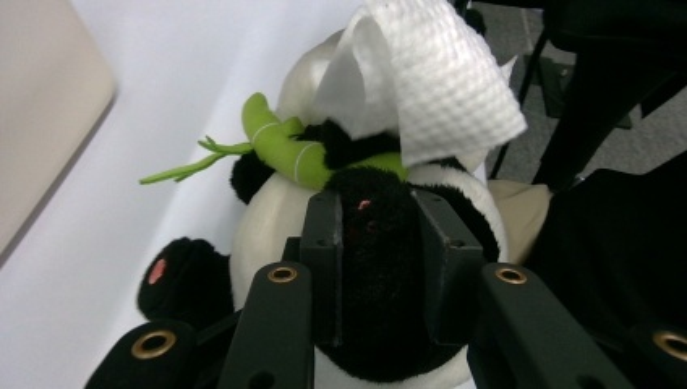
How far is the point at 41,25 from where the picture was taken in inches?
8.77

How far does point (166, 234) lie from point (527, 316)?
0.245 m

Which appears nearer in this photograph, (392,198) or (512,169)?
(392,198)

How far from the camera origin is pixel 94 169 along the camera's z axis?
27.0 cm

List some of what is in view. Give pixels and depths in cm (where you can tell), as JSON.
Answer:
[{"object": "green bamboo sprig", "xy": [279, 146]}, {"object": "tissue", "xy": [430, 73], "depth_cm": 11.6}, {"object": "panda", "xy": [376, 243], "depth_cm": 9.6}]

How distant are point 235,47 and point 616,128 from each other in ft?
4.585

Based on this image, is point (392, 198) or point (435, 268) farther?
point (392, 198)

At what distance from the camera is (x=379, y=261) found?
9.4cm

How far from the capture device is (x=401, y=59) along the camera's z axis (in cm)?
11.5

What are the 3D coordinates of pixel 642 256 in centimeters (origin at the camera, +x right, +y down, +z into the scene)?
(25.7, 5.4, 30.1)

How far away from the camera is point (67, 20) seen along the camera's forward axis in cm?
24.1

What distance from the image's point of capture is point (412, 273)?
94 mm

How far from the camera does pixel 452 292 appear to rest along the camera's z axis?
7.9 centimetres

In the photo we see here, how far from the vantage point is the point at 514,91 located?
1306mm

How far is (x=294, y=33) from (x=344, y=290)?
1.100 ft

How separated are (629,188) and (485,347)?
0.418 metres

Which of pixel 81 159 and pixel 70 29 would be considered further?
pixel 81 159

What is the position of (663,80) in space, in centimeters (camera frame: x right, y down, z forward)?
(35.1, -12.6, 38.4)
